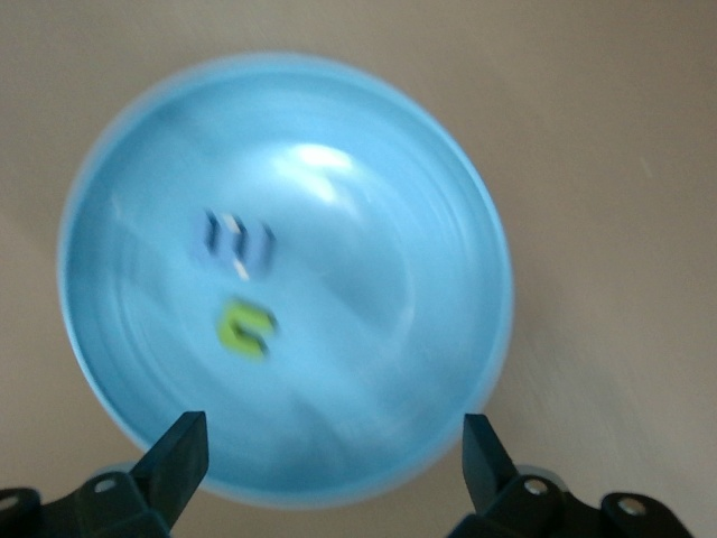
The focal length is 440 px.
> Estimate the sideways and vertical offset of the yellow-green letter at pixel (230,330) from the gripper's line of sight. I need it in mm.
53 millimeters left and 31 millimeters up should do it.
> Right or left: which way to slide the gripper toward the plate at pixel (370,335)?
Easy: right.
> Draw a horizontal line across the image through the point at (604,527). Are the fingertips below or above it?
In the image, the fingertips are above the point at (604,527).
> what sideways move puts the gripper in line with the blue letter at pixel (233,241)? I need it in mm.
Estimate: 50 millimeters left.
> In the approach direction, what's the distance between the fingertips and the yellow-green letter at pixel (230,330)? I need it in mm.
About 48 millimeters, forward only.
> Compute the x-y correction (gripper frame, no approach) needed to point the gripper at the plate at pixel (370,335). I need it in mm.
The sideways and vertical offset from the gripper's axis to the plate at pixel (370,335) is 14 millimeters right and 27 millimeters up.
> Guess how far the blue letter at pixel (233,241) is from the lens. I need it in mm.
205 millimeters from the camera.
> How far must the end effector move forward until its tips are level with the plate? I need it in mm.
Still 52 millimeters.
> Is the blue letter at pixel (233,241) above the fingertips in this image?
Yes.
